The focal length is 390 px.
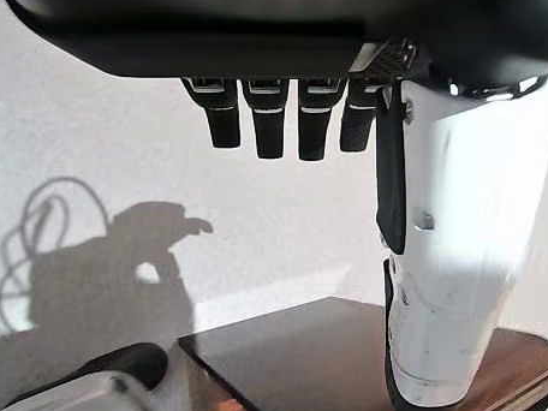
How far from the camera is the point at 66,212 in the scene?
0.541 metres

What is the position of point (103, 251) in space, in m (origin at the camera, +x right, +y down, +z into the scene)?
(-0.230, 0.062, 0.547)

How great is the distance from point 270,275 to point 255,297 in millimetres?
44

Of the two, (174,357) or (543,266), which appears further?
(543,266)

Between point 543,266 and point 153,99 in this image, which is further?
point 543,266

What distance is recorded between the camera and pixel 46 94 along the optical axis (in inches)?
22.61

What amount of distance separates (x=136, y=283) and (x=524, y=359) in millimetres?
465

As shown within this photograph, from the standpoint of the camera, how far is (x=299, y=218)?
0.695 meters

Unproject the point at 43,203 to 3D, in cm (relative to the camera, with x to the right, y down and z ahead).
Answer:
(-30.4, -0.3, 53.2)

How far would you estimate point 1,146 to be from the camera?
20.91 inches

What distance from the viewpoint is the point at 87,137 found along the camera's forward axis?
1.907 ft

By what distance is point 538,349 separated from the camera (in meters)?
0.369

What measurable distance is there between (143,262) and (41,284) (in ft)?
0.398

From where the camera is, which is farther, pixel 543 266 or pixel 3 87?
pixel 543 266

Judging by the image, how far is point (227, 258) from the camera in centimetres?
61.8

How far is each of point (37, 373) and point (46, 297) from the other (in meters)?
0.085

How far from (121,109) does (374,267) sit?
51.8 cm

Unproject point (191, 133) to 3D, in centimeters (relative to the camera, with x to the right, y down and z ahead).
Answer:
(-13.8, -12.0, 65.3)

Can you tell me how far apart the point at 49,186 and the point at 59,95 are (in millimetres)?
143

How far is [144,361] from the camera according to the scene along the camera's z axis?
0.517 metres

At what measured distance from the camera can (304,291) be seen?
657 millimetres
